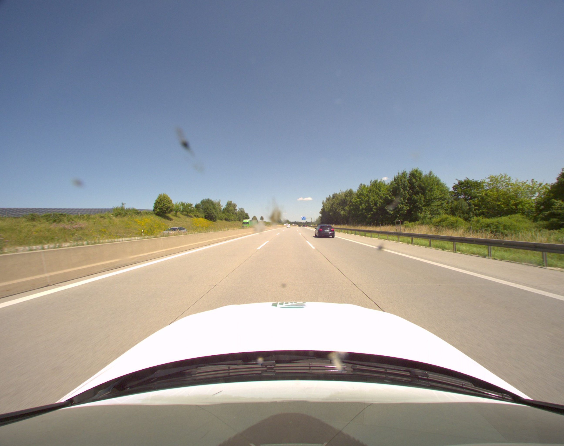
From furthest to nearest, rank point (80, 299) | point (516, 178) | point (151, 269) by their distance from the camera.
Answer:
point (516, 178) → point (151, 269) → point (80, 299)

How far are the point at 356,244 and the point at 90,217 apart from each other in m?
45.3

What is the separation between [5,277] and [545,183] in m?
53.4

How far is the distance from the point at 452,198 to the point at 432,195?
166 inches

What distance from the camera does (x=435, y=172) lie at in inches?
1639

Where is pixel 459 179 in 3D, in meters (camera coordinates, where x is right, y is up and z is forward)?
(35.70, 8.60, 43.33)

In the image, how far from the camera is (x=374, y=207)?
47.4m

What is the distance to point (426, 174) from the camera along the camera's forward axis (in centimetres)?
3792

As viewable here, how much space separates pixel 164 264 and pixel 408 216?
138 feet

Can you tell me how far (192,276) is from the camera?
6224 mm

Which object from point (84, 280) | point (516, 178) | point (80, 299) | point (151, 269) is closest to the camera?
point (80, 299)

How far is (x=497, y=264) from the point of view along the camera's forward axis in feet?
24.7

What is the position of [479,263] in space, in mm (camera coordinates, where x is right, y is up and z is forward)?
(7092, -1515, 7752)

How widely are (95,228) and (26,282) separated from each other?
38004mm

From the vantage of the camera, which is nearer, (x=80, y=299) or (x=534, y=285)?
(x=80, y=299)

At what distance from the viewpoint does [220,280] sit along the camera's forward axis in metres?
5.77

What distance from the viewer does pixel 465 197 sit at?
134ft

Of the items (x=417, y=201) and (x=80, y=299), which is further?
(x=417, y=201)

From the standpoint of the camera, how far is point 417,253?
1036cm

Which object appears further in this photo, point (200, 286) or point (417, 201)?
point (417, 201)

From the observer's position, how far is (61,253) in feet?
19.3

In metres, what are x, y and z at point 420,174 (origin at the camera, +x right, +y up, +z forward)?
(25.23, 8.68, 39.60)

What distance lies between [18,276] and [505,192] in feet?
178
